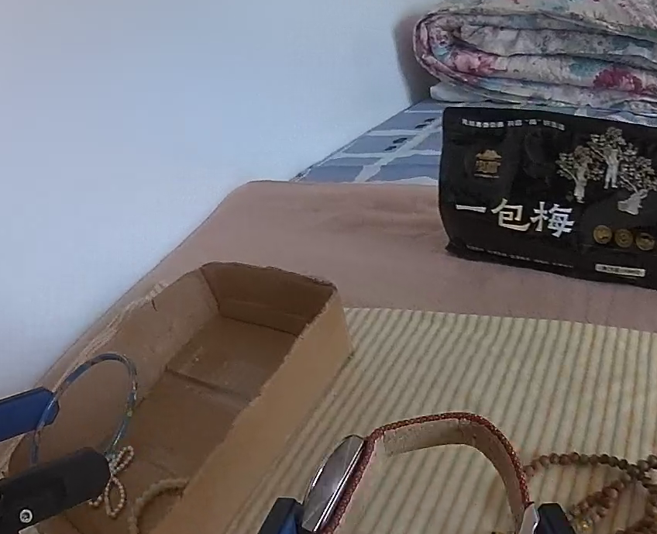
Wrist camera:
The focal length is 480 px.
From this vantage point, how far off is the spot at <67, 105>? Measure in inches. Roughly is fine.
20 in
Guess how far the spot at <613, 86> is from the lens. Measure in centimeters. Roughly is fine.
91 cm
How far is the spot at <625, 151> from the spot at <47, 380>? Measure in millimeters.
626 mm
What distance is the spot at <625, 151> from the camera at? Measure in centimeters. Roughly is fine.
34 cm
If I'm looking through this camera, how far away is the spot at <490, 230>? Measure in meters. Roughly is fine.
0.44 m
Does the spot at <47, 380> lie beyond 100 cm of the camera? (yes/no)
no
